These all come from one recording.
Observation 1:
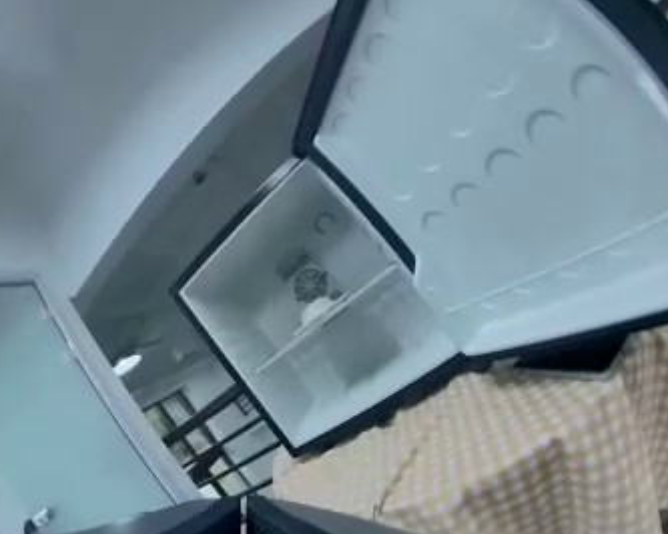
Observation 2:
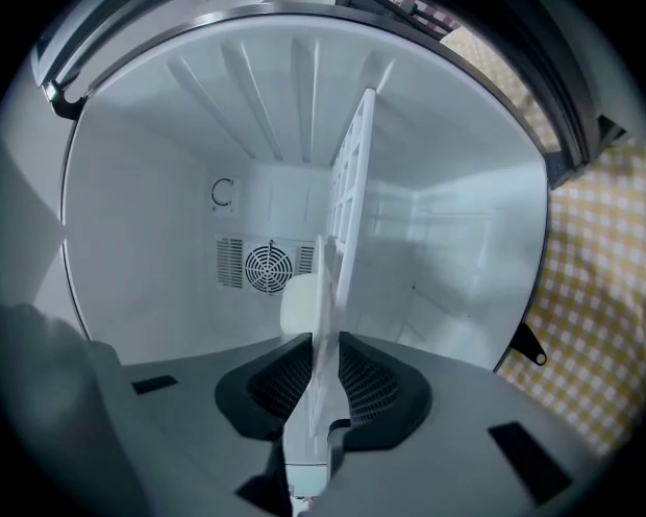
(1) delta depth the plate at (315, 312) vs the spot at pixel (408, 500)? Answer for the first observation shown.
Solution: 33.3 centimeters
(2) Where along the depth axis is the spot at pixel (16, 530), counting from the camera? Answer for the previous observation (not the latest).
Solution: 48.4 centimeters
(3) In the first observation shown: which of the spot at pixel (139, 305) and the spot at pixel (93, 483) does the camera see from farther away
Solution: the spot at pixel (139, 305)
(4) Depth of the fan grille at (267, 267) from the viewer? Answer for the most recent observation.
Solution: 25.1 centimeters
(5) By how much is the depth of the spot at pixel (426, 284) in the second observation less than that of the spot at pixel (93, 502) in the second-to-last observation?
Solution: 63.8 centimeters
